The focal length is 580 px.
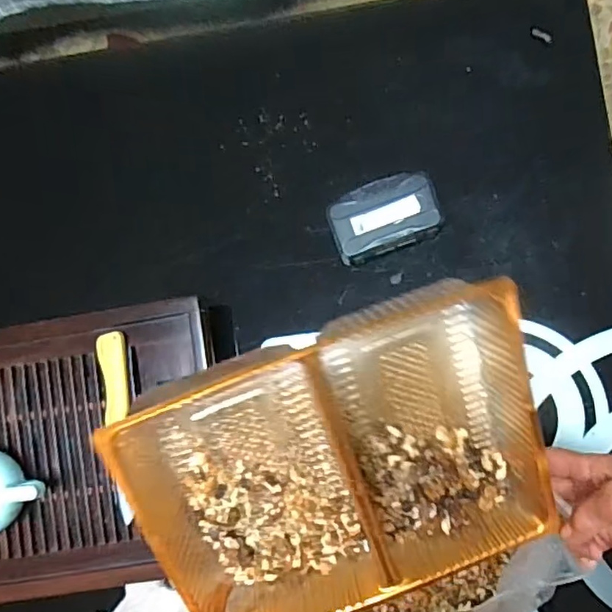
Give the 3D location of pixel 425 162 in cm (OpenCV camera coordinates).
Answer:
(14.1, -16.6, 66.8)

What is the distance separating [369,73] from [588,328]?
0.39 meters

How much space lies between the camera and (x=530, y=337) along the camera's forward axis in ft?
2.04

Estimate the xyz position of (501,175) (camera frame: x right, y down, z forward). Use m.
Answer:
(0.227, -0.149, 0.653)

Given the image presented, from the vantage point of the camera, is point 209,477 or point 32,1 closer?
point 209,477

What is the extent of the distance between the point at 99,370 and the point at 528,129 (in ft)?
1.81

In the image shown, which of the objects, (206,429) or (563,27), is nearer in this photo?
(206,429)

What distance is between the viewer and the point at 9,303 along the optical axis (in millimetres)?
901

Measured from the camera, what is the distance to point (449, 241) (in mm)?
646

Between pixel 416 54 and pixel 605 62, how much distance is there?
1.943 ft

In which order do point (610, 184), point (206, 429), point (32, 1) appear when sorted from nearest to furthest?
1. point (206, 429)
2. point (610, 184)
3. point (32, 1)

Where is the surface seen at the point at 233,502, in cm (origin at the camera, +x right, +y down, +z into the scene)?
(-5.5, 15.5, 44.9)

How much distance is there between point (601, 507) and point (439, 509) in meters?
0.12

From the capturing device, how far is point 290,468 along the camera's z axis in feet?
1.48

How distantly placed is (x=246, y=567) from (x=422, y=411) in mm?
195

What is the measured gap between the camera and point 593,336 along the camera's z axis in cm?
61.8

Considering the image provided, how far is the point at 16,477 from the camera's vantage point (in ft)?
1.98

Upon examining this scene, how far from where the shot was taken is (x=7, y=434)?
2.138 ft

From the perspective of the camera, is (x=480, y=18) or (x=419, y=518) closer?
(x=419, y=518)

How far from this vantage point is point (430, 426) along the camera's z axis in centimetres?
46.3

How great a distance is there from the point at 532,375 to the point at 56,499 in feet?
1.76

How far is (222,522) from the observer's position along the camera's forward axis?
449mm

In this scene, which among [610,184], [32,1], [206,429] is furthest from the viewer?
[32,1]
